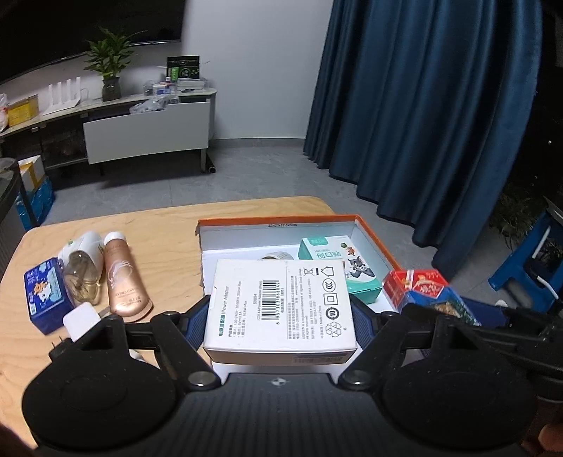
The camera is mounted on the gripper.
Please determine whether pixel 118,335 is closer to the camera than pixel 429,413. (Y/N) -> N.
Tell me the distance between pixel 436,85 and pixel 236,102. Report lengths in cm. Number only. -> 118.2
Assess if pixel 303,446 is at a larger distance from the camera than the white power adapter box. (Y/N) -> N.
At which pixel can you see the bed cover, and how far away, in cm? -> No bed cover in view.
